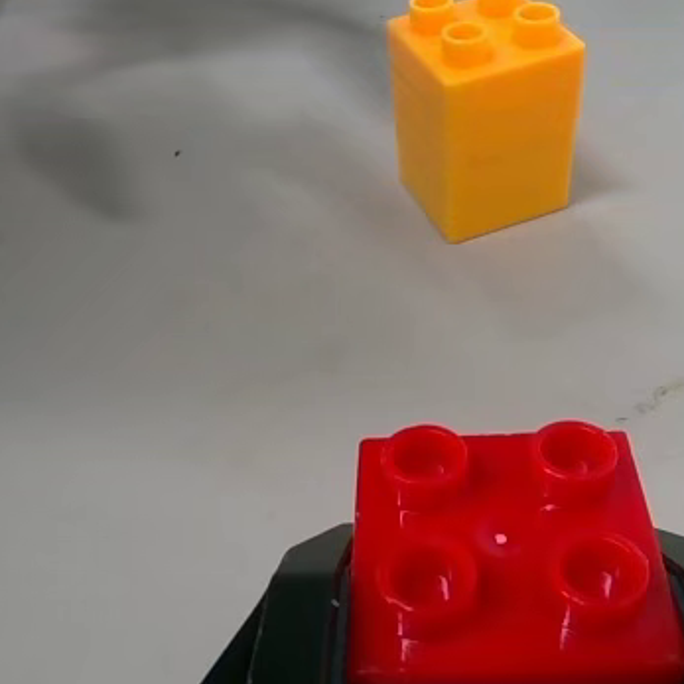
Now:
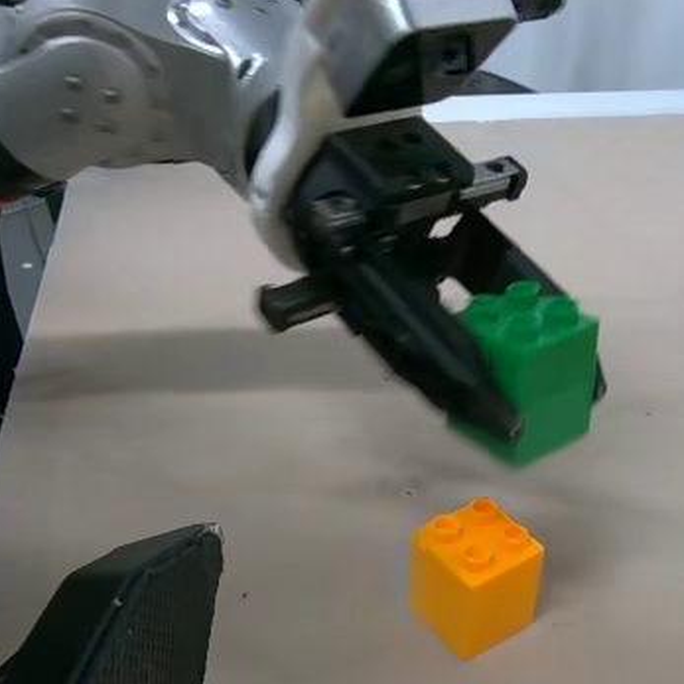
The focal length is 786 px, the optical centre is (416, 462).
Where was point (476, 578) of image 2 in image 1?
[460, 75]
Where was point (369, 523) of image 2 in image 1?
[369, 80]
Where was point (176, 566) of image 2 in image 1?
on the gripper
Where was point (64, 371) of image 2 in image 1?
out of view
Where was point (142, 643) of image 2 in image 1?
on the gripper
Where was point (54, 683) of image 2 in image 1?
on the gripper
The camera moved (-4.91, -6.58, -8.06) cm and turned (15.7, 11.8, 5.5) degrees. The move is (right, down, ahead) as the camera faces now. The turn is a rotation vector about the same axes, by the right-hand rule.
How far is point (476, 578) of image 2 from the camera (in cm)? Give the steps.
Match in image 1: (460, 75)
Lens distortion: small
Without the rotation = (460, 75) rotated by (-15.7, -11.8, -5.5) degrees = (275, 318)
Disparity in y = 318 - 578 = -260 px
Pixels from centre = 318 - 462 = -144 px
Depth = (focal length × move down - pixels from centre × move ahead) / disparity = (786 × (-6.58) - (-144) × (-8.06)) / (-260) = (-5171.88 - 1160.64) / (-260) = -6332.52 / (-260) = 24.4 cm
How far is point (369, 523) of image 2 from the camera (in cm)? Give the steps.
Match in image 1: (369, 80)
Lens distortion: small
Without the rotation = (369, 80) rotated by (-15.7, -11.8, -5.5) degrees = (188, 325)
Disparity in y = 325 - 523 = -198 px
Pixels from centre = 325 - 462 = -137 px
Depth = (focal length × move down - pixels from centre × move ahead) / disparity = (786 × (-6.58) - (-137) × (-8.06)) / (-198) = (-5171.88 - 1104.22) / (-198) = -6276.1 / (-198) = 31.7 cm
